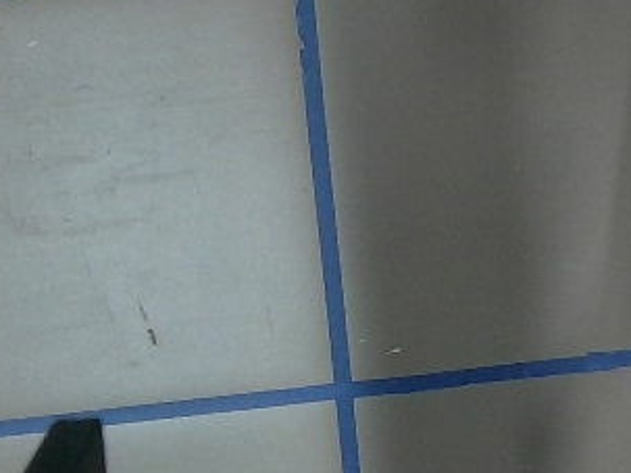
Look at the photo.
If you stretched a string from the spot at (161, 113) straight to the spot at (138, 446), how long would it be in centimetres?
18.1 centimeters
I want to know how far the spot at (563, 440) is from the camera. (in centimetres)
53.5 centimeters
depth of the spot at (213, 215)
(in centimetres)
50.7 centimeters
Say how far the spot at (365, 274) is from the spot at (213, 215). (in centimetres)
8.6 centimeters
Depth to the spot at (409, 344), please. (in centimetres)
52.3 centimeters
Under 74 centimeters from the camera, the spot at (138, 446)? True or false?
true
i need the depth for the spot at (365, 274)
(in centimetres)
51.5 centimeters
